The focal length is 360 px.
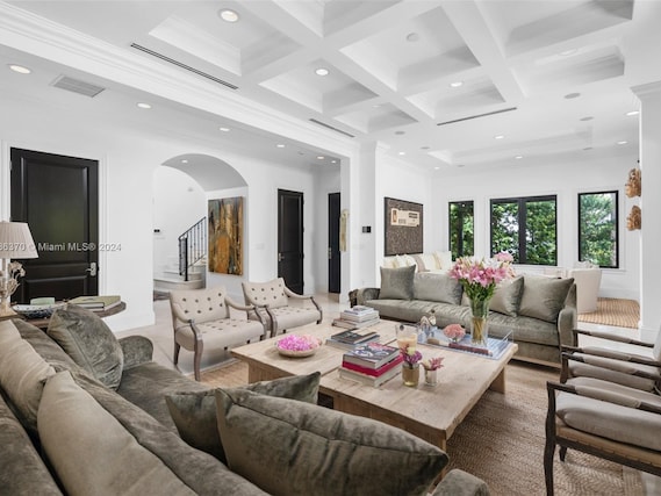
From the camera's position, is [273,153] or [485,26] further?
[273,153]

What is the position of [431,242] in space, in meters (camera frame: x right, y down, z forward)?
(2.59, -0.15, 8.98)

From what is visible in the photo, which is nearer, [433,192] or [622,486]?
[622,486]

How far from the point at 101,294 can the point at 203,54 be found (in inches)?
131

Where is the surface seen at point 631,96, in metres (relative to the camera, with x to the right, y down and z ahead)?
(3.67, -1.84, 4.19)

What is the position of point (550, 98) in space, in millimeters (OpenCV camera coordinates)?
(2714, -1850, 4281)

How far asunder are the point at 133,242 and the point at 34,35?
278 cm

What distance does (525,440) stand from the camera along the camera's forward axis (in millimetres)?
2173

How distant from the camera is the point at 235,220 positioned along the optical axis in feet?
22.8

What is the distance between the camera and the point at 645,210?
3918 mm

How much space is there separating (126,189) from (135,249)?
825 mm

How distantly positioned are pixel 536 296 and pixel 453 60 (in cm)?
259

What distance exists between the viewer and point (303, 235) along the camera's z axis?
792 centimetres

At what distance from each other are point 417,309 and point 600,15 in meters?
3.19

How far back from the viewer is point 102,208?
15.7ft

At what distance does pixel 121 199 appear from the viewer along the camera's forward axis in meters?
4.96

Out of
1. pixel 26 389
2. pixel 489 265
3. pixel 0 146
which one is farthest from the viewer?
pixel 0 146

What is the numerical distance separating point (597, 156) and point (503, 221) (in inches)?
85.2

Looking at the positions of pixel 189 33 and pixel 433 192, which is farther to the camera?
pixel 433 192

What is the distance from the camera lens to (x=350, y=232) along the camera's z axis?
252 inches

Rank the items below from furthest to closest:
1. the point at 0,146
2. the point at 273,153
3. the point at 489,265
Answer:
the point at 273,153, the point at 0,146, the point at 489,265

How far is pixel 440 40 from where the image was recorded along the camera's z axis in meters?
3.45

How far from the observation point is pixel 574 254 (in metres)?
7.16
